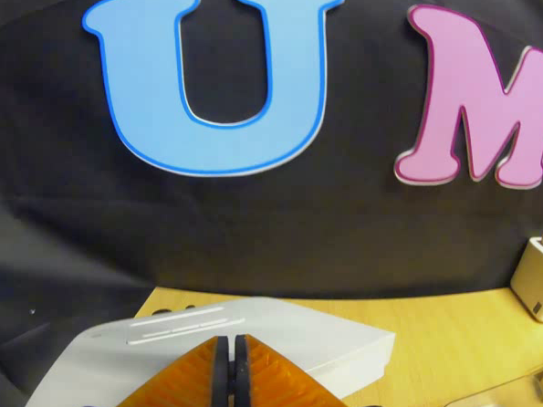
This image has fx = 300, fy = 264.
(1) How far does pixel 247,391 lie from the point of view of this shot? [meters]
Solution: around 0.089m
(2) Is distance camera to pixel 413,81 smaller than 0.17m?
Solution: no
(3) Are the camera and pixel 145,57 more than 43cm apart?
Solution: no
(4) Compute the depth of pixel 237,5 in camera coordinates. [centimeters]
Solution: around 27.6cm
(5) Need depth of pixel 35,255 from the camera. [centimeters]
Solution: around 46.6cm
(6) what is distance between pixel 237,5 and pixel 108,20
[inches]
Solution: around 6.7in
